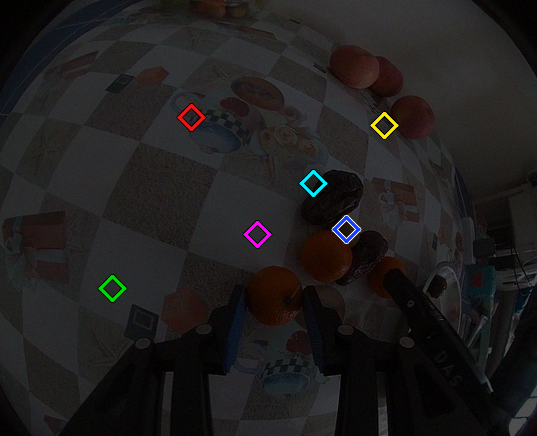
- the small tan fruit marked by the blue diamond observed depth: 5.8 inches
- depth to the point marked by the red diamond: 5.3 inches
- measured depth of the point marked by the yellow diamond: 9.2 inches
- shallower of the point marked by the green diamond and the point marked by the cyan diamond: The point marked by the green diamond
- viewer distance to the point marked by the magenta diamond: 5.7 inches
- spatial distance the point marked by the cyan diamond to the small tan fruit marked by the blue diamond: 1.9 inches
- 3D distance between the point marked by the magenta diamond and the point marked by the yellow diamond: 9.9 inches
